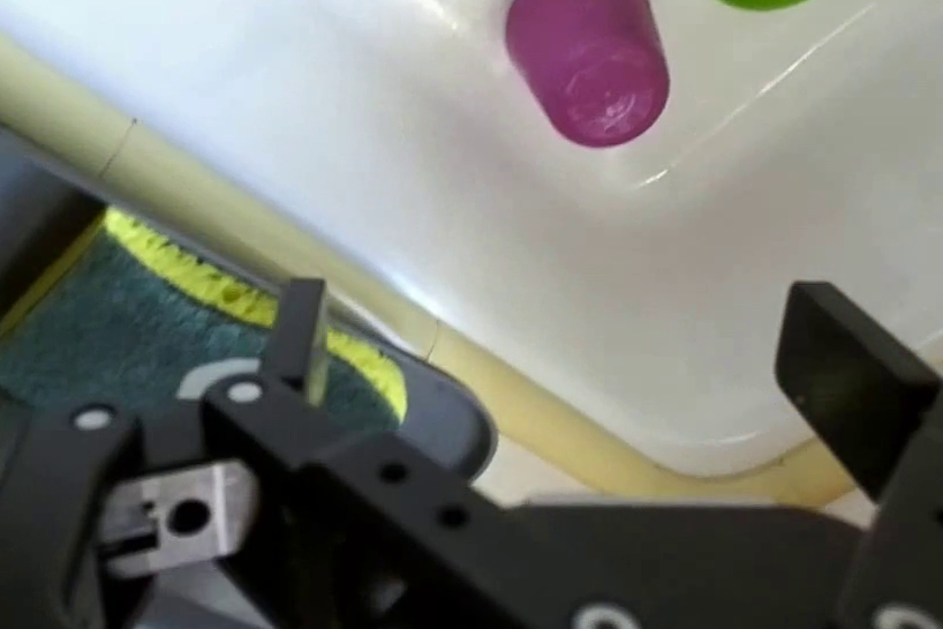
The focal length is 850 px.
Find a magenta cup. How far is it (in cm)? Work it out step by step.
Pixel: (587, 50)
Edge pixels: (521, 74), (656, 29)
Span in pixels = sqrt((656 - 521)^2 + (74 - 29)^2) = 142 px
Real span ≈ 6.5 cm
Depth = focal length * real span / span in pixels = 850 * 6.5 / 142 = 38.9 cm
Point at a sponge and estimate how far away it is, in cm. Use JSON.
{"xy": [153, 322], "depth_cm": 25.0}
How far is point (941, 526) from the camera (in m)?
0.08
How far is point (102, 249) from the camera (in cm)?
23.7
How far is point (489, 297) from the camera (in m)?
0.39
